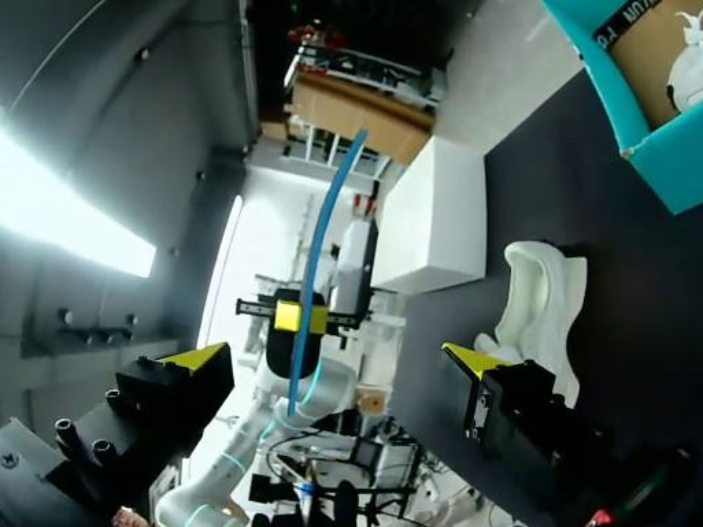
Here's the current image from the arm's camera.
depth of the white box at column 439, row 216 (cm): 54.7
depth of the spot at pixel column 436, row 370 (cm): 64.9
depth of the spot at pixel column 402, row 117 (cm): 318.6
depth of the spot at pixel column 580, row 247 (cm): 31.9
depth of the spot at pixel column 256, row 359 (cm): 149.5
